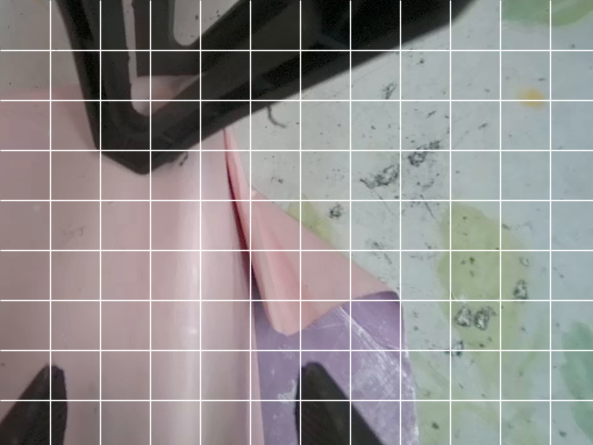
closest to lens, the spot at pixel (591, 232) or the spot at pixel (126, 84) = The spot at pixel (126, 84).
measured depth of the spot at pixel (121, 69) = 83 mm.
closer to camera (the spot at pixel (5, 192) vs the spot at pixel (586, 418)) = The spot at pixel (5, 192).
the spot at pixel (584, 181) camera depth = 184 mm.
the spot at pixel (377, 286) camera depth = 177 mm.
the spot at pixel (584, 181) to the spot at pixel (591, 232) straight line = 17 mm.
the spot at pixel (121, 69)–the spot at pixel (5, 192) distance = 49 mm.
